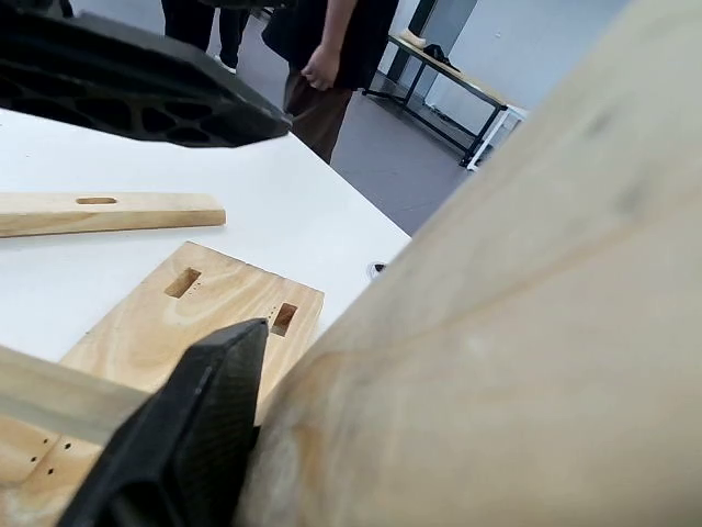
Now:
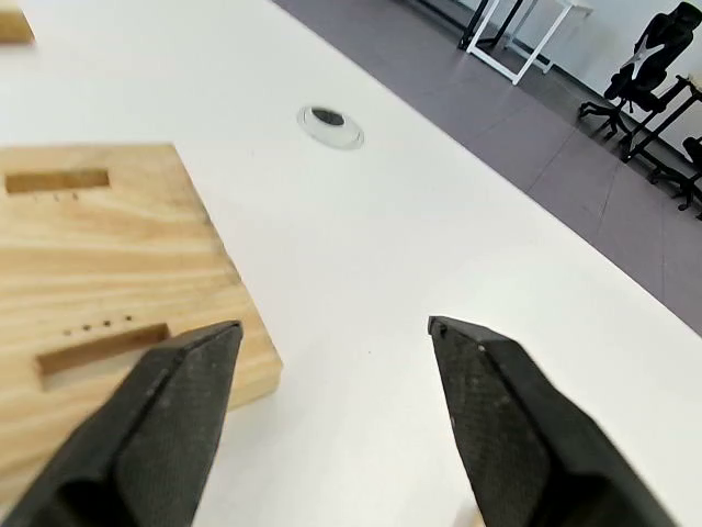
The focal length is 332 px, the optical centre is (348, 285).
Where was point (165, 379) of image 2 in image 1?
on the gripper
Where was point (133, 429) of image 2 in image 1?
on the gripper
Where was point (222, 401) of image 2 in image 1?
on the gripper
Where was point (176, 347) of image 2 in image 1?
on the gripper
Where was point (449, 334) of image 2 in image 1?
on the gripper
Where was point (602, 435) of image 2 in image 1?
on the gripper
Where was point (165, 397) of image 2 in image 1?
on the gripper
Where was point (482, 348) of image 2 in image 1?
on the gripper
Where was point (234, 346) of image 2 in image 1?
on the gripper
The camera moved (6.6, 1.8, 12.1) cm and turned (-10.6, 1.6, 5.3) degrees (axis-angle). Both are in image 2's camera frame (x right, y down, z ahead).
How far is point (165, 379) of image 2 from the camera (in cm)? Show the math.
Same point in image 1: it moves with the camera, so can't triangulate
Depth by eye ≈ 6.3 cm
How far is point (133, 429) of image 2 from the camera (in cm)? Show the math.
Same point in image 1: it moves with the camera, so can't triangulate
Depth by eye ≈ 5.4 cm
